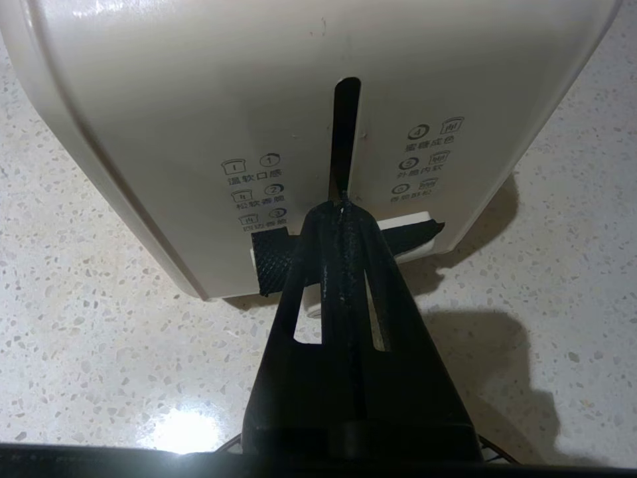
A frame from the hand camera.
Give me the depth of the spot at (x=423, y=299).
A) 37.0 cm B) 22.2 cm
B) 22.2 cm
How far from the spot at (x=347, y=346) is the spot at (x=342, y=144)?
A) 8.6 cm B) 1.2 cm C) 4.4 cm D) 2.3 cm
C) 4.4 cm
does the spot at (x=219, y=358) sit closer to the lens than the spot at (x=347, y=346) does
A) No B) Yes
A) No
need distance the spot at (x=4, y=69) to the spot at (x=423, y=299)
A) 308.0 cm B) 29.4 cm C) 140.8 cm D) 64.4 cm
B) 29.4 cm
